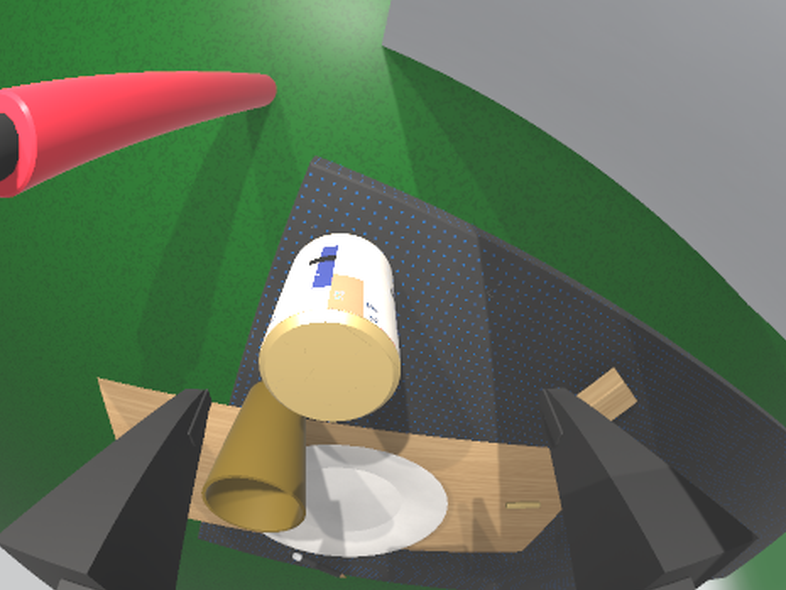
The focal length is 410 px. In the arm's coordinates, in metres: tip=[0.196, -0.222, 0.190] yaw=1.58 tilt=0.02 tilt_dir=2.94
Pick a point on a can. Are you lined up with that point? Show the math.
Can: pixel (333, 332)
Spot straight below the gripper: (373, 202)
Gap right in the picture: about -0.019 m
Gap up in the picture: about -0.031 m
Picture right, in the arm's axes = (cos(yaw), sin(yaw)) = (cos(1.58), sin(1.58)) = (-0.009, 1.000)
Picture up, in the arm's axes = (-sin(yaw), cos(yaw)) = (-1.000, -0.009)
Move = gap right * picture right + gap up * picture up = -0.019 * (-0.009, 1.000) + (-0.031) * (-1.000, -0.009) = (0.031, -0.019) m
Target = tip + move = (0.196, -0.222) + (0.031, -0.019) = (0.227, -0.241) m
Length of the move = sqrt(0.031^2 + (-0.019)^2) = 0.036 m
Lined up (within 0.02 m)? 0.036 >= 0.02, so no
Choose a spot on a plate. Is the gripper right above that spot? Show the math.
Plate: pixel (364, 502)
Spot straight below the gripper: (373, 202)
Gap right in the picture: about -0.011 m
Gap up in the picture: about -0.340 m
Picture right, in the arm's axes = (cos(yaw), sin(yaw)) = (cos(1.58), sin(1.58)) = (-0.009, 1.000)
Picture up, in the arm's axes = (-sin(yaw), cos(yaw)) = (-1.000, -0.009)
Move = gap right * picture right + gap up * picture up = -0.011 * (-0.009, 1.000) + (-0.340) * (-1.000, -0.009) = (0.340, -0.008) m
Target = tip + move = (0.196, -0.222) + (0.340, -0.008) = (0.536, -0.230) m
Length of the move = sqrt(0.340^2 + (-0.008)^2) = 0.340 m
Lined up (within 0.02 m)? 0.340 >= 0.02, so no
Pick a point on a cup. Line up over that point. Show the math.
Cup: pixel (262, 457)
Spot straight below the gripper: (373, 202)
Gap right in the picture: about -0.077 m
Gap up in the picture: about -0.146 m
Picture right, in the arm's axes = (cos(yaw), sin(yaw)) = (cos(1.58), sin(1.58)) = (-0.009, 1.000)
Picture up, in the arm's axes = (-sin(yaw), cos(yaw)) = (-1.000, -0.009)
Move = gap right * picture right + gap up * picture up = -0.077 * (-0.009, 1.000) + (-0.146) * (-1.000, -0.009) = (0.147, -0.076) m
Target = tip + move = (0.196, -0.222) + (0.147, -0.076) = (0.343, -0.298) m
Length of the move = sqrt(0.147^2 + (-0.076)^2) = 0.165 m
Already lined up (within 0.02 m)? 0.165 >= 0.02, so no
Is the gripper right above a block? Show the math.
Block: pixel (609, 394)
Spot straight below the gripper: (373, 202)
Gap right in the picture: about 0.219 m
Gap up in the picture: about -0.158 m
Picture right, in the arm's axes = (cos(yaw), sin(yaw)) = (cos(1.58), sin(1.58)) = (-0.009, 1.000)
Picture up, in the arm's axes = (-sin(yaw), cos(yaw)) = (-1.000, -0.009)
Move = gap right * picture right + gap up * picture up = 0.219 * (-0.009, 1.000) + (-0.158) * (-1.000, -0.009) = (0.156, 0.220) m
Target = tip + move = (0.196, -0.222) + (0.156, 0.220) = (0.352, -0.002) m
Length of the move = sqrt(0.156^2 + 0.220^2) = 0.270 m
Lined up (within 0.02 m)? 0.270 >= 0.02, so no
